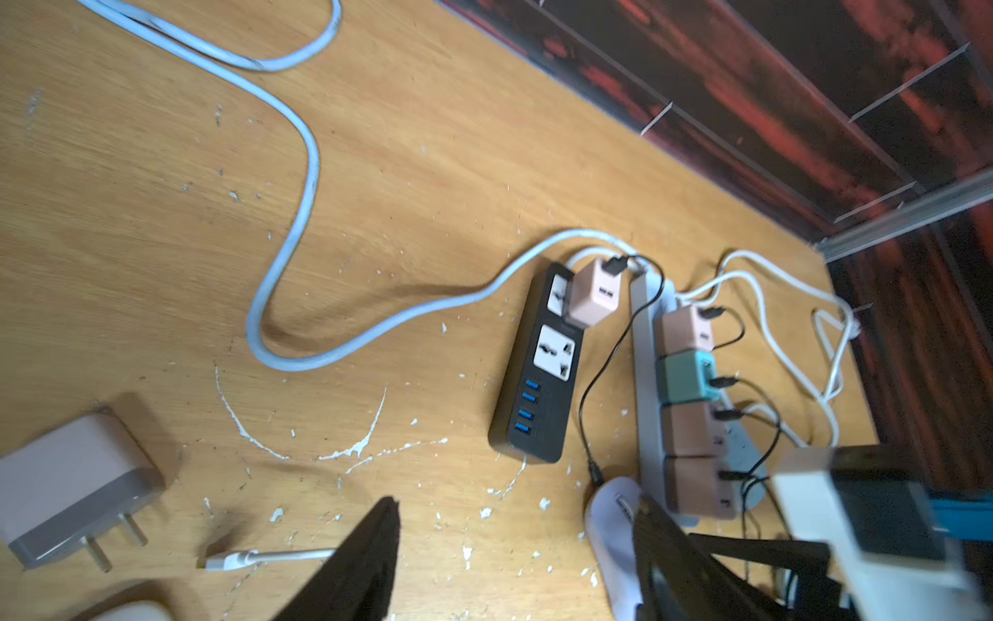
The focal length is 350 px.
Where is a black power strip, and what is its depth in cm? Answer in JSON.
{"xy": [529, 423], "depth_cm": 25.3}
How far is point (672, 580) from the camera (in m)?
0.07
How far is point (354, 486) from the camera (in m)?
0.22
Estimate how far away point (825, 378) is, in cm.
55.1
